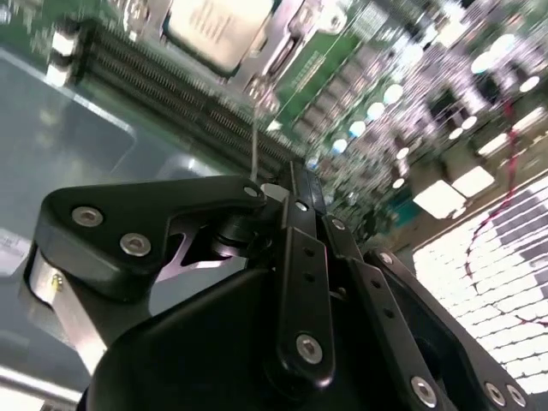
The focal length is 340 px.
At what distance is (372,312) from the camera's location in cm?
8.1

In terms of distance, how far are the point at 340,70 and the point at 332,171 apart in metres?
0.069

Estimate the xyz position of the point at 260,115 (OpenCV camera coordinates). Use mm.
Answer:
(-7, -53, 204)

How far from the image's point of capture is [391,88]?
0.568 ft

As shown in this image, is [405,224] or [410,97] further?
[405,224]

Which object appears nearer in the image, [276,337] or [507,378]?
[276,337]

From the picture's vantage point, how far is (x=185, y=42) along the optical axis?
6.84 inches

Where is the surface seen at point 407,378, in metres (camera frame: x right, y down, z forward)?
(0.026, 0.034, 0.065)

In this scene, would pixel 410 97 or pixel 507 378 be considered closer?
pixel 507 378

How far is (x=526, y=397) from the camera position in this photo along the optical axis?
83 mm

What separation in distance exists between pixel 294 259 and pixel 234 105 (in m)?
0.139

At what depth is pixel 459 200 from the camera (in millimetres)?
187

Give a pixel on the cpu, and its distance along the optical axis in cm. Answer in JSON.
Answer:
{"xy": [218, 30], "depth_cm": 16.7}

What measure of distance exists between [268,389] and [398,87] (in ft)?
0.526

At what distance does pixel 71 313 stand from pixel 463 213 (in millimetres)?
191

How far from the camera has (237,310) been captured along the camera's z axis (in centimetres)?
7.3

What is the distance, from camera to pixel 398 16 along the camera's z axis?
0.157 meters

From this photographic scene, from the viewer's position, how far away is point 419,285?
0.112 m
